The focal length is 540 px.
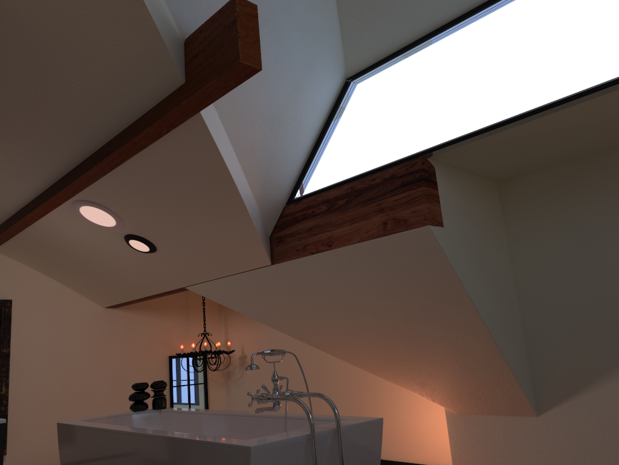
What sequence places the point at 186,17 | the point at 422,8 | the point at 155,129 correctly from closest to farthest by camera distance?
the point at 186,17 < the point at 155,129 < the point at 422,8

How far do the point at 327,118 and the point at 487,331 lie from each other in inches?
59.8

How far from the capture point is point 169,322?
5735 millimetres

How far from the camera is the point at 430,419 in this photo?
4079 millimetres

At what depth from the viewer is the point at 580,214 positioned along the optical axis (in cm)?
286

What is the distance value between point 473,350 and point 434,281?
0.47 m

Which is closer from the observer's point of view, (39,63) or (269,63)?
(39,63)

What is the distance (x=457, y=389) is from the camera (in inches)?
125

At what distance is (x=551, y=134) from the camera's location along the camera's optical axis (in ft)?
8.32

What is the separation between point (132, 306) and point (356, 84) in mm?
3497

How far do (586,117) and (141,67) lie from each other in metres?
1.93

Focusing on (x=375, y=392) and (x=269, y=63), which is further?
(x=375, y=392)

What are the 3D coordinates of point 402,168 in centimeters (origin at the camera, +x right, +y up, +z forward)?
(48, 44, 277)

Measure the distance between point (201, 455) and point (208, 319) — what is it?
12.6 ft

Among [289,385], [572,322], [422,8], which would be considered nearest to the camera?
[422,8]

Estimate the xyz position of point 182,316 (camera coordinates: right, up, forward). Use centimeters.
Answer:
(-138, -69, 585)

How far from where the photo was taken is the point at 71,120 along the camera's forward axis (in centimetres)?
267

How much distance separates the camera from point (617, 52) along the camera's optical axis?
6.94 feet

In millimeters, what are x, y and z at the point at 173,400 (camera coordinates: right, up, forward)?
(-1419, -1530, 5601)

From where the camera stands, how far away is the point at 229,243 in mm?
3388

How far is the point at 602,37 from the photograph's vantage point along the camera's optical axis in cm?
217

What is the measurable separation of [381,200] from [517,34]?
100 centimetres
